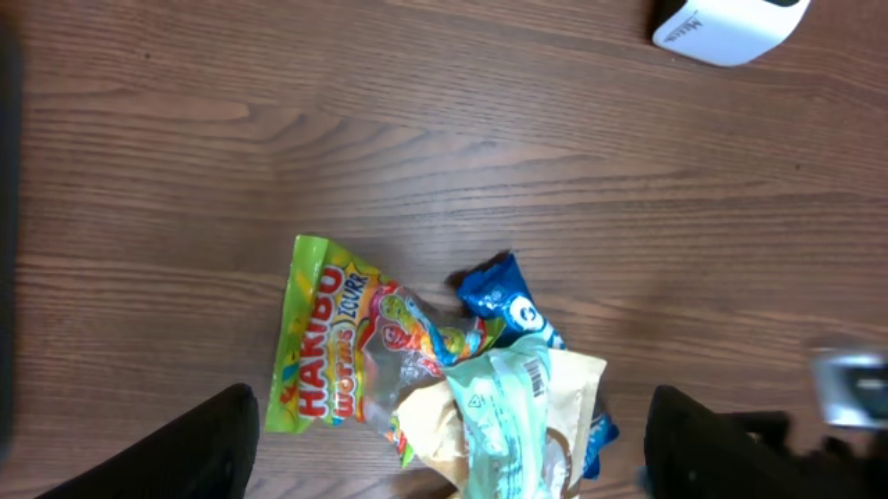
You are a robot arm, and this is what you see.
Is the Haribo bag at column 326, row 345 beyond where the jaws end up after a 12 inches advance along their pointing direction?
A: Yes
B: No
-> B
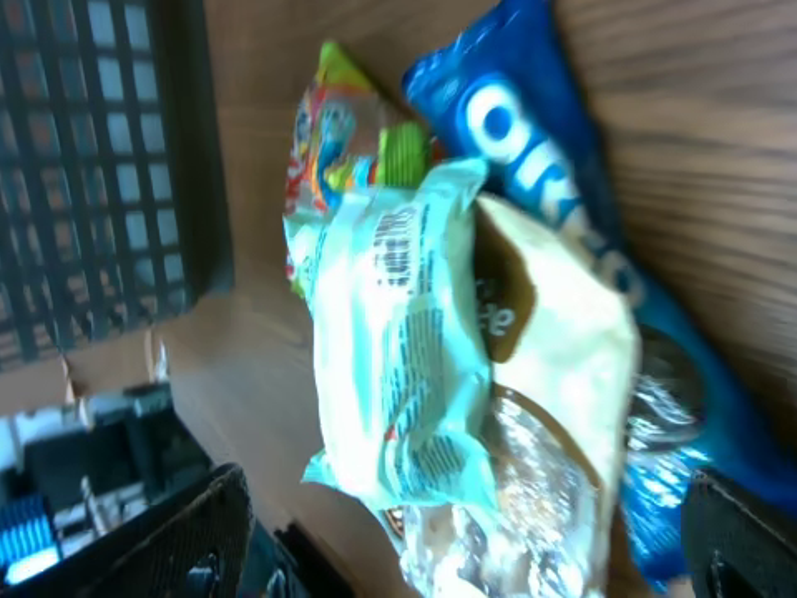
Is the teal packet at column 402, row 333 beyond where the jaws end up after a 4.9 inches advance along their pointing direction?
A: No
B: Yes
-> A
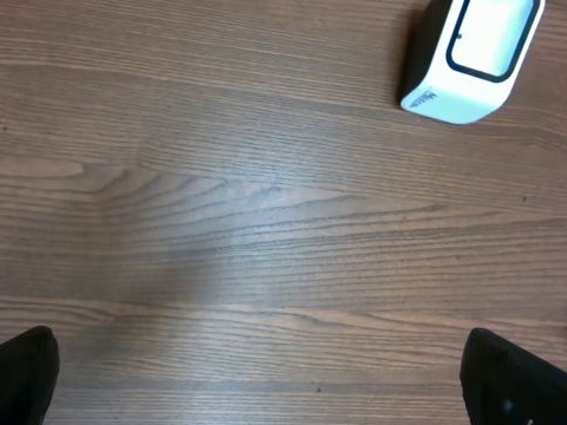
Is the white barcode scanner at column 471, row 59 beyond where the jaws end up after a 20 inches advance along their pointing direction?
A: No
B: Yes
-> A
